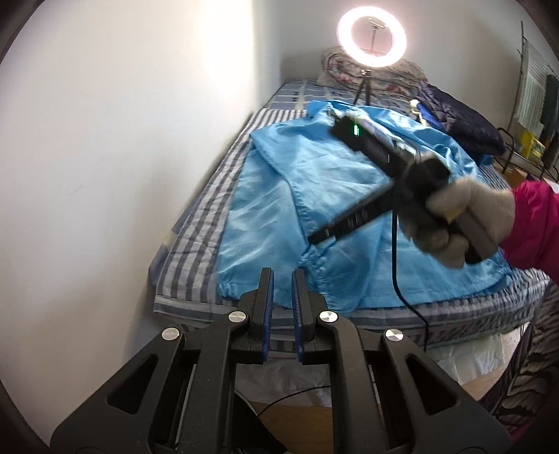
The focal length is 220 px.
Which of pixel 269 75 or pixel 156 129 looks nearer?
pixel 156 129

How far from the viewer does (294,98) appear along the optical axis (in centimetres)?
90.6

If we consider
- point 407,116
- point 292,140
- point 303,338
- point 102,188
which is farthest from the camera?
point 407,116

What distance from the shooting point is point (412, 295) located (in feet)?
0.787

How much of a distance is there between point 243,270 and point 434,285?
27.0 centimetres

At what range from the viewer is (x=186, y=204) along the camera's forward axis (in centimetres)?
37.3

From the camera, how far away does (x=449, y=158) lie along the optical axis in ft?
1.342

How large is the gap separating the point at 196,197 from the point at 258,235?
0.593 ft

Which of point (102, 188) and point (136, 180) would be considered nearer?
point (102, 188)

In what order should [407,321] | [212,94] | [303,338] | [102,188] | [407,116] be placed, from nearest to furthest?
[303,338] < [102,188] < [407,321] < [212,94] < [407,116]

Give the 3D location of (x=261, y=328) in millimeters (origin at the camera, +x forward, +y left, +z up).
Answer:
(73, 8, -39)

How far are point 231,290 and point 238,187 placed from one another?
0.206m

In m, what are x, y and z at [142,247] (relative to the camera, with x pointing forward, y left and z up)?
(0.259, 0.198, -0.036)

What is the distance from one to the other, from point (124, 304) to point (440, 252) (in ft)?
1.247

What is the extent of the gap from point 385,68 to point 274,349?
58.93 inches

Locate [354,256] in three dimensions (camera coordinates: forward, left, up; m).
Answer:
(0.272, -0.096, -0.045)

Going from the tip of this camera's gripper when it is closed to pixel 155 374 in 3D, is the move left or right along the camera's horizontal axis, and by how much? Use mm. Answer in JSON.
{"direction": "left", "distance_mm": 38}

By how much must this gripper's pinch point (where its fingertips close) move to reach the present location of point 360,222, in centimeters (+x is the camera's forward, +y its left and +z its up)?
(6.9, -7.6, 3.5)

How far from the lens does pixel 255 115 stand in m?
0.656

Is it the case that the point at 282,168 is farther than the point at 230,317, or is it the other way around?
the point at 282,168

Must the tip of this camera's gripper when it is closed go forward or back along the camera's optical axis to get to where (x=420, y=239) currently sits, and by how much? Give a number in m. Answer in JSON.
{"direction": "forward", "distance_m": 0.047}

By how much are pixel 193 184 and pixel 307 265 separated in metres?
0.271

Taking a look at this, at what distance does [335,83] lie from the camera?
1.134 m

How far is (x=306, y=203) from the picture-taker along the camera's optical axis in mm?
353

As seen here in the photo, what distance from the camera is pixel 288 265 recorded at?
0.274 m

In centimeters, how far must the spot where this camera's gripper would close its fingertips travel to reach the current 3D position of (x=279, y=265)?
14.4

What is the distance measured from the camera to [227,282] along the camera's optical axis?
0.252 metres
